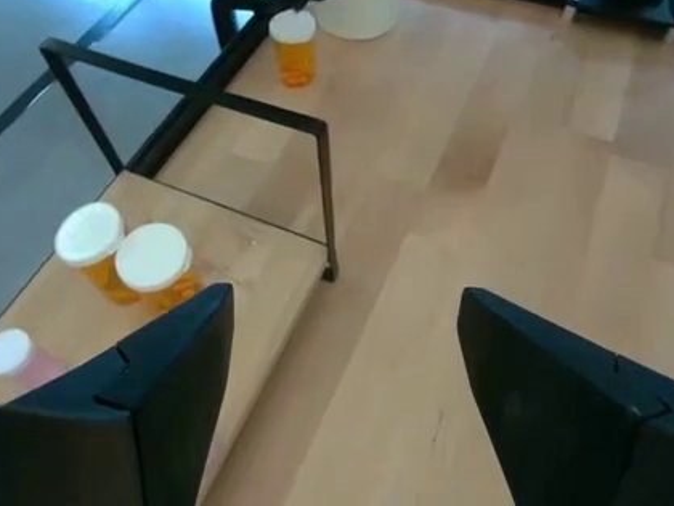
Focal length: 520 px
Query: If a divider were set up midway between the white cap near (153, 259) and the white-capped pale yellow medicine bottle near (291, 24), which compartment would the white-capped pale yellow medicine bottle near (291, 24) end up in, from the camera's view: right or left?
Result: right
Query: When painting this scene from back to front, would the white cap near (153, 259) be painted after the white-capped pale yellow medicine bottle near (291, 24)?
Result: yes
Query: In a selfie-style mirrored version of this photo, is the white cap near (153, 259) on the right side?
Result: yes
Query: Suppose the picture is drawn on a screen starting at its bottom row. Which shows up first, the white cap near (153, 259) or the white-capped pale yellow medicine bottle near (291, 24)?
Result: the white cap
